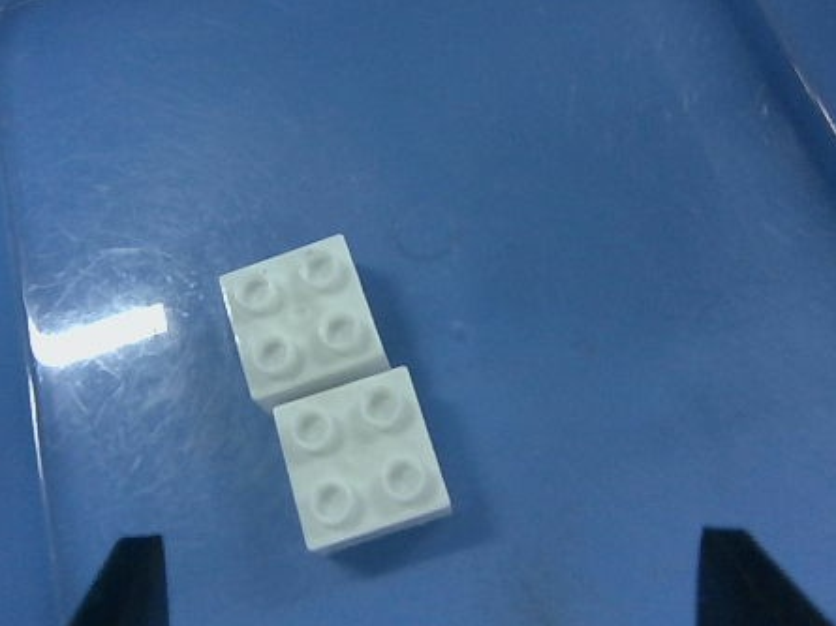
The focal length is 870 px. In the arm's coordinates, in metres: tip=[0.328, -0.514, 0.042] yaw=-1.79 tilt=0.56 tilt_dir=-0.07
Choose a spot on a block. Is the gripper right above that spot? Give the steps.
Block: at (361, 461)
Going straight down, the gripper lands at: (434, 569)
Offset right in the picture ≈ -0.014 m
Offset up in the picture ≈ 0.021 m
Picture right, in the arm's axes = (cos(yaw), sin(yaw)) = (cos(-1.79), sin(-1.79)) = (-0.217, -0.976)
Picture up, in the arm's axes = (-sin(yaw), cos(yaw)) = (0.976, -0.217)
Move = offset right × picture right + offset up × picture up = -0.014 × (-0.217, -0.976) + 0.021 × (0.976, -0.217) = (0.024, 0.009) m
Goal = tip + move = (0.328, -0.514) + (0.024, 0.009) = (0.352, -0.505) m
Distance to move = √(0.024² + 0.009²) = 0.026 m
Lined up (within 0.02 m)? 0.026 ≥ 0.02, so no
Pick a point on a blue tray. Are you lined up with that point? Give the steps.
Blue tray: at (603, 53)
Going straight down, the gripper lands at: (434, 569)
Offset right in the picture ≈ 0.054 m
Offset up in the picture ≈ 0.132 m
Picture right, in the arm's axes = (cos(yaw), sin(yaw)) = (cos(-1.79), sin(-1.79)) = (-0.217, -0.976)
Picture up, in the arm's axes = (-sin(yaw), cos(yaw)) = (0.976, -0.217)
Move = offset right × picture right + offset up × picture up = 0.054 × (-0.217, -0.976) + 0.132 × (0.976, -0.217) = (0.117, -0.081) m
Goal = tip + move = (0.328, -0.514) + (0.117, -0.081) = (0.445, -0.595) m
Distance to move = √(0.117² + (-0.081)²) = 0.142 m
Lined up (within 0.02 m)? 0.142 ≥ 0.02, so no
